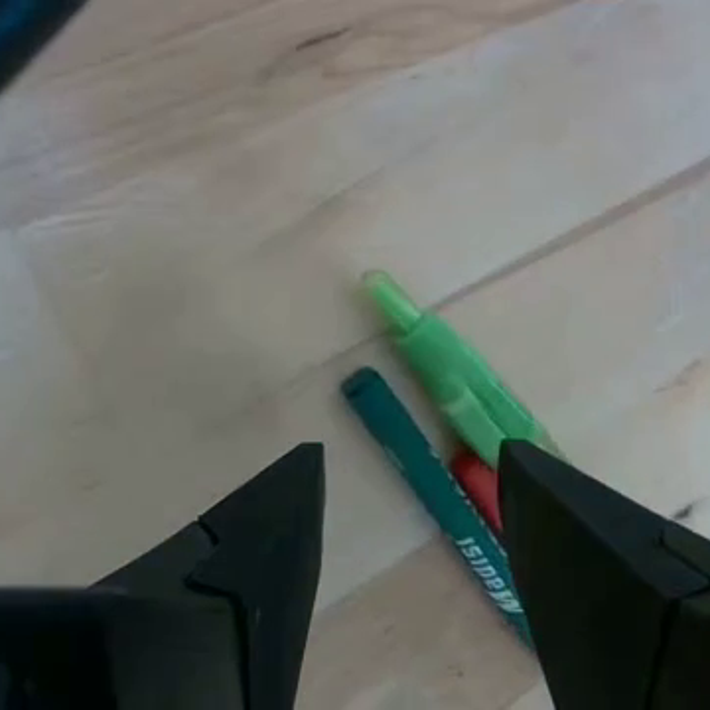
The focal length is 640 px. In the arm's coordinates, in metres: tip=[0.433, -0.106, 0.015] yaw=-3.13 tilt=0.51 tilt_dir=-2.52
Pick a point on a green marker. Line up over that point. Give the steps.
Green marker: at (482, 411)
Spot straight below the gripper: (375, 454)
Gap right in the image ≈ 0.021 m
Gap up in the image ≈ 0.009 m
Image right, in the arm's axes = (cos(yaw), sin(yaw)) = (cos(-3.13), sin(-3.13)) = (-1.000, -0.012)
Image up, in the arm's axes = (-sin(yaw), cos(yaw)) = (0.012, -1.000)
Move = gap right × image right + gap up × image up = 0.021 × (-1.000, -0.012) + 0.009 × (0.012, -1.000) = (-0.021, -0.009) m
Goal = tip + move = (0.433, -0.106) + (-0.021, -0.009) = (0.412, -0.115) m
Distance to move = √((-0.021)² + (-0.009)²) = 0.023 m
Lined up already (within 0.02 m)? 0.023 ≥ 0.02, so no
